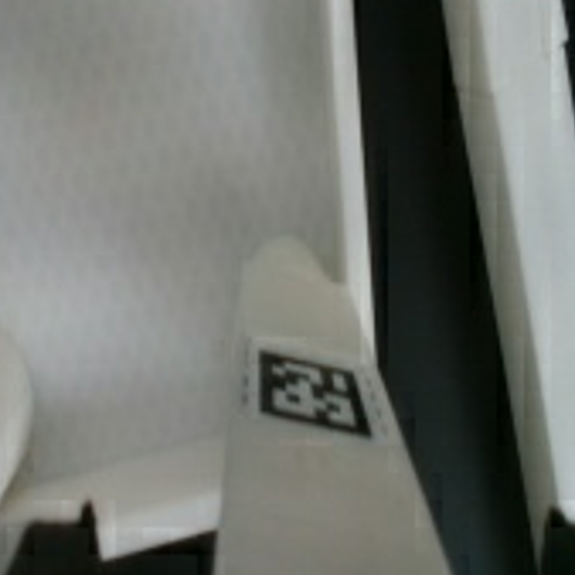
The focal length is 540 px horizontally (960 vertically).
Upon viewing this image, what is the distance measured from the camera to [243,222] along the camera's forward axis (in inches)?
7.03

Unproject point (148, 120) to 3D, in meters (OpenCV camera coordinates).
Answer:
(-0.045, -0.030, 0.173)

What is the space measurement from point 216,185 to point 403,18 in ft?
0.223

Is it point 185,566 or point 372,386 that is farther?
point 185,566

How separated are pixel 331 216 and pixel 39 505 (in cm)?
11.1

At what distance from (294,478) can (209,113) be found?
0.343 ft

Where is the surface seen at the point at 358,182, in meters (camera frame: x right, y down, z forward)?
(0.020, -0.017, 0.150)

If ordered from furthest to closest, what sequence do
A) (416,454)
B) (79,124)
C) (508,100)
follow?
1. (416,454)
2. (79,124)
3. (508,100)

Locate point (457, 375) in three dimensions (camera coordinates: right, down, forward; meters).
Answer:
(0.060, 0.018, 0.191)

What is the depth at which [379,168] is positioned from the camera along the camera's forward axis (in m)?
0.179

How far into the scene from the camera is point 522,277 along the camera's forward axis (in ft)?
0.514

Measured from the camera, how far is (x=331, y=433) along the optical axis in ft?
0.312

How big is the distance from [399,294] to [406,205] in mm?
17

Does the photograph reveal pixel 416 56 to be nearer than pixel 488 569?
Yes

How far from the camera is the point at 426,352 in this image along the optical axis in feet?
0.620

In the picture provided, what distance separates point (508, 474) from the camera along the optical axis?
0.645ft

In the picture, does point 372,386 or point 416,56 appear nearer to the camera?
point 372,386

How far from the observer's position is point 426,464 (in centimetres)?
19.5

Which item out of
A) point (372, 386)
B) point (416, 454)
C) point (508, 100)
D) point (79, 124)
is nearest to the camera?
point (372, 386)

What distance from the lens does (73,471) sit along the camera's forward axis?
7.42 inches

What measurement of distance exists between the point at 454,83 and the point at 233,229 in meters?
0.078

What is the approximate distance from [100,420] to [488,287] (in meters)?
0.137

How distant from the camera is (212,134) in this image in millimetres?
174
